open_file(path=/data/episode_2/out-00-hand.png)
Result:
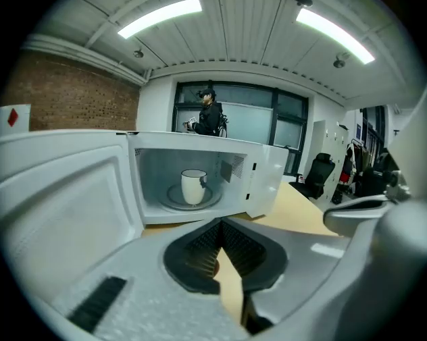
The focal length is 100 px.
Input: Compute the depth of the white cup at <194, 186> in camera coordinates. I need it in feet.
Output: 0.9 ft
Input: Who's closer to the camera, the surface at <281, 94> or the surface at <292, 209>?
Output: the surface at <292, 209>
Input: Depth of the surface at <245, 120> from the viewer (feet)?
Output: 7.8 ft
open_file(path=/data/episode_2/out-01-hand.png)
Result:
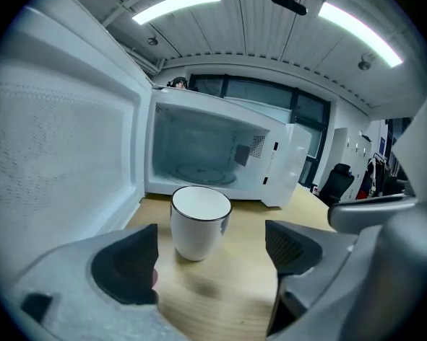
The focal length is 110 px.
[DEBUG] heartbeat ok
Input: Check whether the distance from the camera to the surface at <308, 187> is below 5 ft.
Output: no
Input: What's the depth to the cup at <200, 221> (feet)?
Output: 0.3 ft
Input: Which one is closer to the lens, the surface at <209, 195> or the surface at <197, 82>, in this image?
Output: the surface at <209, 195>
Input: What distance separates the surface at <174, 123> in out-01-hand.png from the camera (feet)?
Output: 1.4 ft
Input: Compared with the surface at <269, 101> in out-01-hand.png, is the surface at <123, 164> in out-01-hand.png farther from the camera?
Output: no
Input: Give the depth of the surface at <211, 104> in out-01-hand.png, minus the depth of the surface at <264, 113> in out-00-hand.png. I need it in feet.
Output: -6.7 ft
